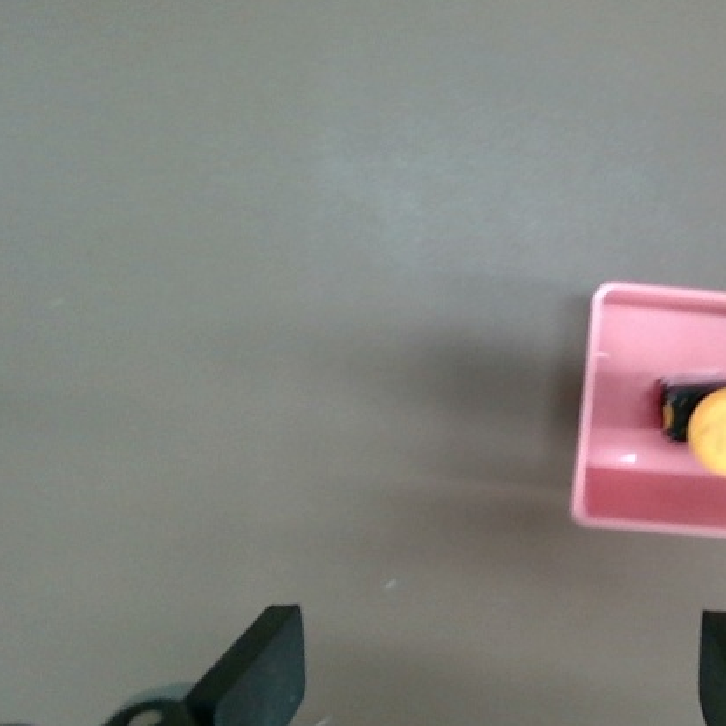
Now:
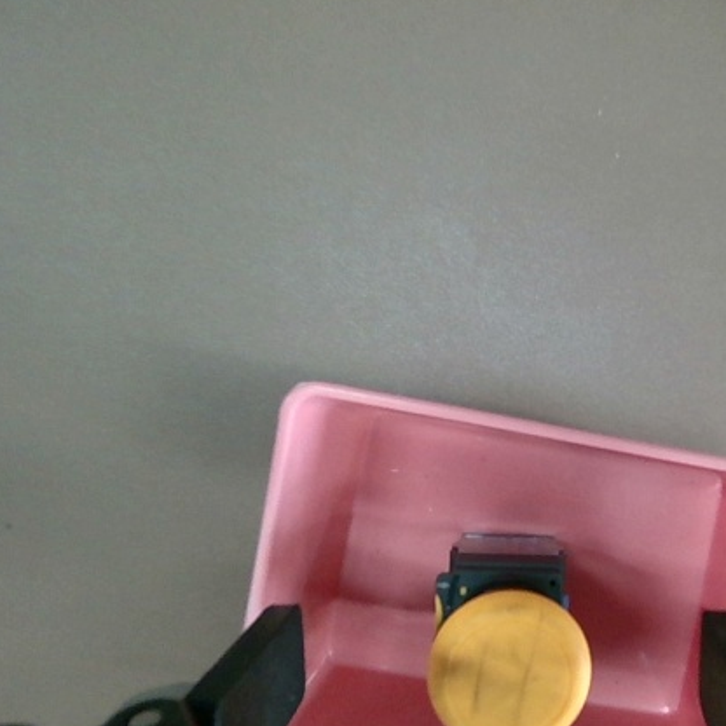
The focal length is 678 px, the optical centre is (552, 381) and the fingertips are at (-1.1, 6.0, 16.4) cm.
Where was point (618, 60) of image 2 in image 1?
out of view
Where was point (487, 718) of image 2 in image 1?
[725, 455]
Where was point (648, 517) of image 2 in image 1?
out of view
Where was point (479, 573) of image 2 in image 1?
[691, 390]
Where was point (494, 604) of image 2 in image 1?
[725, 393]
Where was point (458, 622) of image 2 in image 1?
[705, 405]
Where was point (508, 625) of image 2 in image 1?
out of view
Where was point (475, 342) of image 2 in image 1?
[658, 252]
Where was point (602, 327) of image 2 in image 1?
out of view
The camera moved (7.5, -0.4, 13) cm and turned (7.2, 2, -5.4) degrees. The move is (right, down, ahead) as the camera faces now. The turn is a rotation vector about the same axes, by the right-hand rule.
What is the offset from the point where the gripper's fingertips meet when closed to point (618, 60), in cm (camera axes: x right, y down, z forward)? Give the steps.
In image 1: out of view, so can't triangulate
Depth ~ 23.9 cm
Right of the camera = (x - centre x) * depth / focal length = (618 - 552) * 23.9 / 678 = 2.3 cm
Down from the camera = (y - centre y) * depth / focal length = (60 - 381) * 23.9 / 678 = -11.3 cm
Offset = (right, down, depth) - fingertips = (2.3, -11.3, 23.9) - (-1.1, 6.0, 16.4) = (3.4, -17.3, 7.5) cm
Is that point where the fingertips would close? no
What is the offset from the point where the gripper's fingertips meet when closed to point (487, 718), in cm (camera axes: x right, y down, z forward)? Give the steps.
In image 1: (725, 455)
Lens distortion: small
Corrected for the turn = (725, 455) rotated by (-7.2, -2, 5.4) degrees = (692, 557)
Parallax in x = 692 - 487 = 205 px
Pixels from centre = 692 - 552 = 140 px
Depth = (focal length * move right - pixels from centre * move ahead) / parallax = (678 * 7.5 - 140 * 13) / 205 = (5085 - 1820) / 205 = 3265 / 205 = 15.9 cm
Right of the camera = (x - centre x) * depth / focal length = (487 - 552) * 15.9 / 678 = -1.5 cm
Down from the camera = (y - centre y) * depth / focal length = (718 - 381) * 15.9 / 678 = 7.9 cm
Offset = (right, down, depth) - fingertips = (-1.5, 7.9, 15.9) - (-1.1, 6.0, 16.4) = (-0.4, 1.9, -0.5) cm
Is that point where the fingertips would close? no
